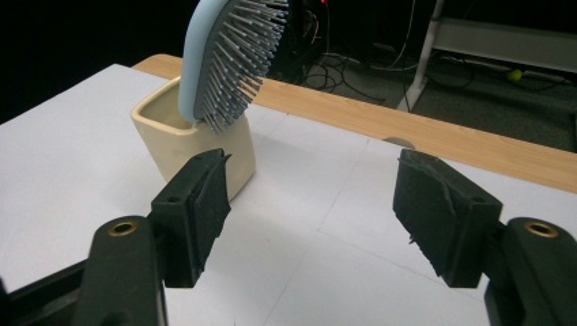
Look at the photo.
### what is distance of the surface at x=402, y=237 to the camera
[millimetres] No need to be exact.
272 mm

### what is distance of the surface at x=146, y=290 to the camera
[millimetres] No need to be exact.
50 mm

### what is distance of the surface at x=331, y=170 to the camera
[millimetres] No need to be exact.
338 mm

